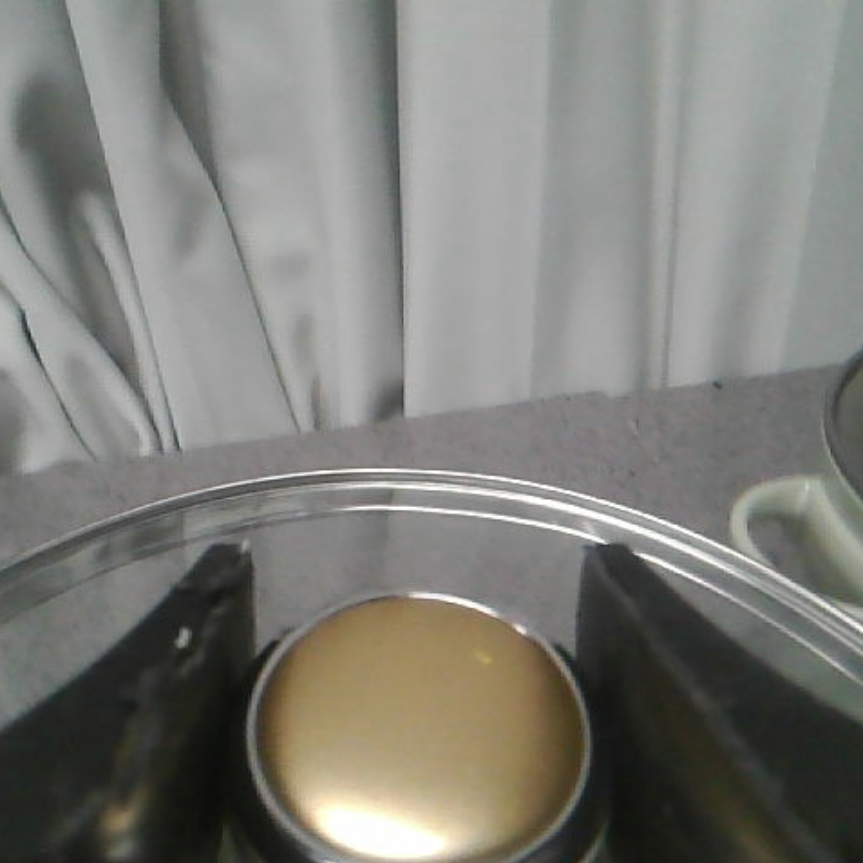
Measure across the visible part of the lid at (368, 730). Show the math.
Physical span ≈ 3.7 cm
Opposite edges: (248, 730), (588, 730)
Span in the image = 588 - 248 = 340 px
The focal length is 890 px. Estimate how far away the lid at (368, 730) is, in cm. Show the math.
Depth = focal length * physical span / span in the image = 890 * 3.7 / 340 = 9.7 cm
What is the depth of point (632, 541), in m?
0.228
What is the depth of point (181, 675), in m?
0.084
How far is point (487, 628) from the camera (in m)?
0.107
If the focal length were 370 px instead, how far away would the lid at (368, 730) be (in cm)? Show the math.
Depth = focal length * physical span / span in the image = 370 * 3.7 / 340 = 4.0 cm
